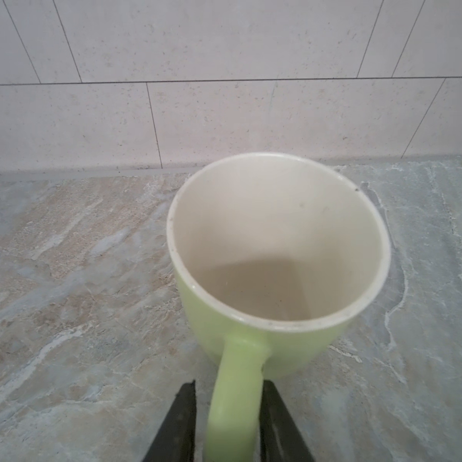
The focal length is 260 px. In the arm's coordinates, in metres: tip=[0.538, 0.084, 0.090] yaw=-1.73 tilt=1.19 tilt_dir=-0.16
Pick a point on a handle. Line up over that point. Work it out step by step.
Handle: pixel (238, 385)
Going straight down, the gripper lands at: (223, 397)
Gap right in the picture ≈ 0.005 m
Gap up in the picture ≈ -0.003 m
Picture right, in the arm's axes = (cos(yaw), sin(yaw)) = (cos(-1.73), sin(-1.73)) = (-0.159, -0.987)
Picture up, in the arm's axes = (-sin(yaw), cos(yaw)) = (0.987, -0.159)
Move = gap right × picture right + gap up × picture up = 0.005 × (-0.159, -0.987) + (-0.003) × (0.987, -0.159) = (-0.004, -0.004) m
Target = tip + move = (0.538, 0.084) + (-0.004, -0.004) = (0.534, 0.080) m
Length of the move = √((-0.004)² + (-0.004)²) = 0.006 m
Lined up to begin with (within 0.02 m)? 0.006 < 0.02, so yes
